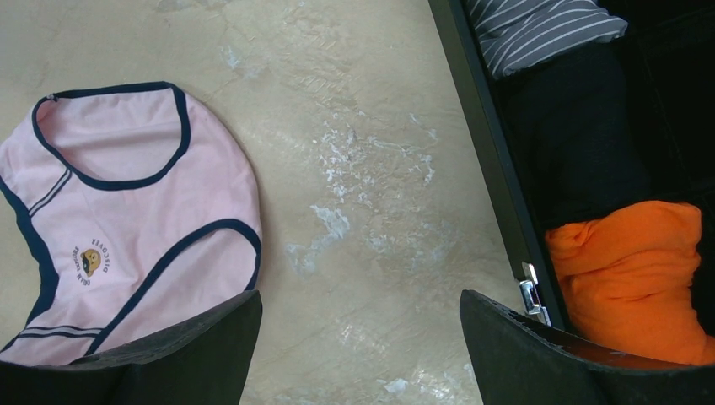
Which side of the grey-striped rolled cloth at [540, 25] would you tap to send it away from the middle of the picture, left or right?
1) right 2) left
2
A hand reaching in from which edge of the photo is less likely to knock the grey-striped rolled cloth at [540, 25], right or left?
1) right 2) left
2
